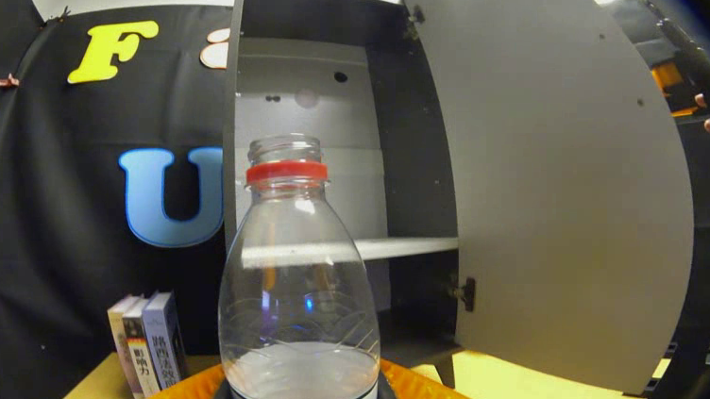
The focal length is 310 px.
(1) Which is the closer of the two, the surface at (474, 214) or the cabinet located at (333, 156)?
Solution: surface at (474, 214)
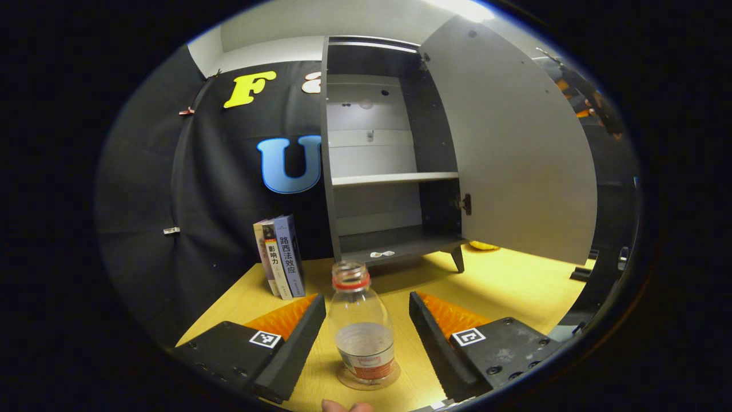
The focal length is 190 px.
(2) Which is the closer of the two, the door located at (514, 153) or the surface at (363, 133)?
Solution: door located at (514, 153)
